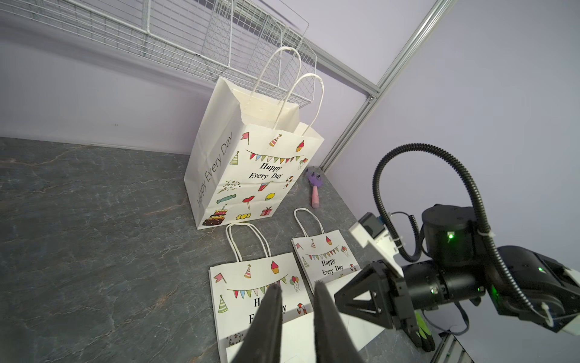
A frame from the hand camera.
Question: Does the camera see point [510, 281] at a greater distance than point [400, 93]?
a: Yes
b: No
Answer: b: No

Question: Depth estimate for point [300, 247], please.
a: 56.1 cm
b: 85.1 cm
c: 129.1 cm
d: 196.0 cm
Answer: a: 56.1 cm

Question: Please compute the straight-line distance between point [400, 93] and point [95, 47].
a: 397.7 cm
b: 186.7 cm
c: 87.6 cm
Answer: c: 87.6 cm

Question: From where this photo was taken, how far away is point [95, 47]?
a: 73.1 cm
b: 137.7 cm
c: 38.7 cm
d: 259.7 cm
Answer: c: 38.7 cm

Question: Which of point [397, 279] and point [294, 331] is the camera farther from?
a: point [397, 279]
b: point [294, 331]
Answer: b: point [294, 331]

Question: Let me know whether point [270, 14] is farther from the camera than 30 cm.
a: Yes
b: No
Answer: a: Yes

